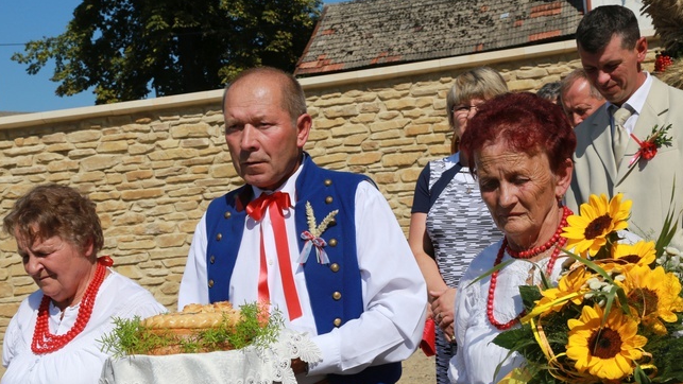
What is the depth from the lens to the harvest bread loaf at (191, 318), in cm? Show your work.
Opposite edges: (145, 327), (239, 310)
Real size across the line of sight ≈ 27.2 cm
Apparent size = √((239 − 145)² + (327 − 310)²) = 96 px
Focal length ≈ 770 px
Depth = focal length × real size / apparent size = 770 × 27.2 / 96 = 218.2 cm
